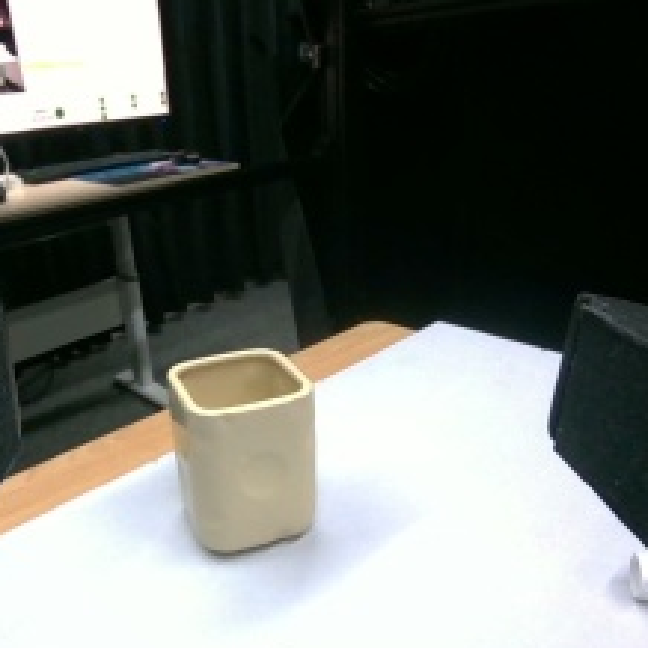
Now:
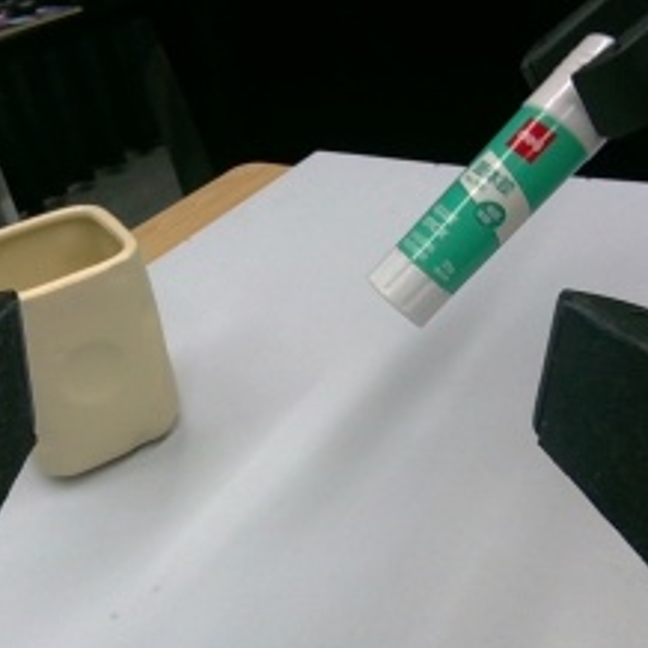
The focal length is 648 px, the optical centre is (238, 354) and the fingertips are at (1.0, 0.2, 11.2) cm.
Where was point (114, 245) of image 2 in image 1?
[292, 383]
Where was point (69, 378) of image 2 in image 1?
[247, 476]
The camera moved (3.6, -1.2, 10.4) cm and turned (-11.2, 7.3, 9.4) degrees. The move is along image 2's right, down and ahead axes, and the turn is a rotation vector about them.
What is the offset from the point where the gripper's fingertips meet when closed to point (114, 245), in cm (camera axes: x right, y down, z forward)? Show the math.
Match in image 1: (292, 383)
Lens distortion: small
Corrected for the turn = (292, 383) rotated by (11.2, -7.3, -9.4) degrees = (203, 254)
Parallax in x = 203 - 114 = 89 px
Pixels from centre = 203 - 238 = -35 px
Depth = (focal length * move right - pixels from centre * move ahead) / parallax = (648 * 3.6 - (-35) * 10.4) / 89 = (2332.8 - (-364)) / 89 = 2696.8 / 89 = 30.3 cm
Right of the camera = (x - centre x) * depth / focal length = (114 - 238) * 30.3 / 648 = -5.8 cm
Down from the camera = (y - centre y) * depth / focal length = (245 - 354) * 30.3 / 648 = -5.1 cm
Offset = (right, down, depth) - fingertips = (-5.8, -5.1, 30.3) - (1.0, 0.2, 11.2) = (-6.8, -5.3, 19.1) cm
Would the fingertips close on that exact spot? no
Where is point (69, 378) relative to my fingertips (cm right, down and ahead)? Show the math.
Match in image 1: (247, 476)
Lens distortion: small
Corrected for the turn = (247, 476) rotated by (11.2, -7.3, -9.4) degrees = (174, 352)
Parallax in x = 174 - 69 = 105 px
Pixels from centre = 174 - 238 = -64 px
Depth = (focal length * move right - pixels from centre * move ahead) / parallax = (648 * 3.6 - (-64) * 10.4) / 105 = (2332.8 - (-665.6)) / 105 = 2998.4 / 105 = 28.6 cm
Right of the camera = (x - centre x) * depth / focal length = (69 - 238) * 28.6 / 648 = -7.5 cm
Down from the camera = (y - centre y) * depth / focal length = (378 - 354) * 28.6 / 648 = 1.1 cm
Offset = (right, down, depth) - fingertips = (-7.5, 1.1, 28.6) - (1.0, 0.2, 11.2) = (-8.5, 0.9, 17.4) cm
Would the fingertips close on that exact spot? no
